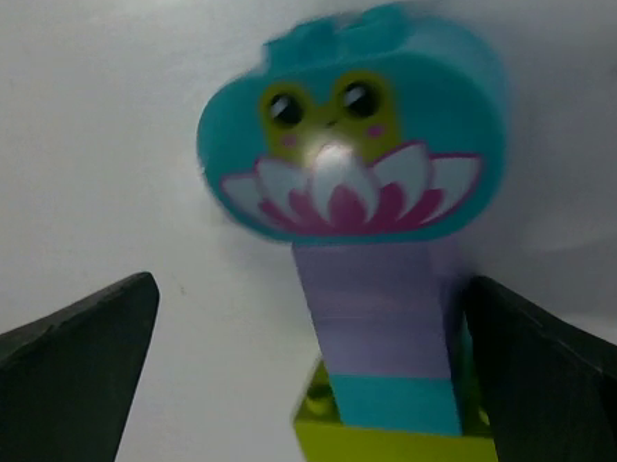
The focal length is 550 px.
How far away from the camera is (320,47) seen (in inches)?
4.16

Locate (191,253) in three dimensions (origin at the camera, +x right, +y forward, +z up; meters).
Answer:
(-0.037, 0.176, -0.007)

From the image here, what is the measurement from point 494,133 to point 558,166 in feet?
0.130

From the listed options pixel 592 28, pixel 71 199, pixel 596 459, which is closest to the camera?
pixel 596 459

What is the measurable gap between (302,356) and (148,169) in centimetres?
7.9

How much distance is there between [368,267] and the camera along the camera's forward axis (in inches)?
4.66

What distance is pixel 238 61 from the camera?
136 mm

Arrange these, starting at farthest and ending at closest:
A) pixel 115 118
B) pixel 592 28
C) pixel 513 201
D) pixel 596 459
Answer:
pixel 115 118 → pixel 513 201 → pixel 592 28 → pixel 596 459

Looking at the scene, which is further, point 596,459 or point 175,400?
point 175,400

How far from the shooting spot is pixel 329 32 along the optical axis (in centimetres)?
11.0

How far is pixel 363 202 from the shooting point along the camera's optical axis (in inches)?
4.13

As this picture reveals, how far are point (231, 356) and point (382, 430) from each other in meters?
0.071

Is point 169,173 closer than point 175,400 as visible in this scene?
Yes

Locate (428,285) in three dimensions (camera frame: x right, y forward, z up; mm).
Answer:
(26, 117, -12)

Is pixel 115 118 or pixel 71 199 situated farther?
pixel 71 199

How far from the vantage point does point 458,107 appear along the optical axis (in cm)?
9.2

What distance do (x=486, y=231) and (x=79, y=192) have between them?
0.418ft

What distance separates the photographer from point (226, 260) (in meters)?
0.173

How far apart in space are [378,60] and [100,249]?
0.134m

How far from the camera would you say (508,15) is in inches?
4.34

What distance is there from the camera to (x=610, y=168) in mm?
119

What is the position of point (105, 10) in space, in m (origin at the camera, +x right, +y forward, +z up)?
(-0.053, 0.141, 0.057)

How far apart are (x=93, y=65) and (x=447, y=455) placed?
0.142 metres
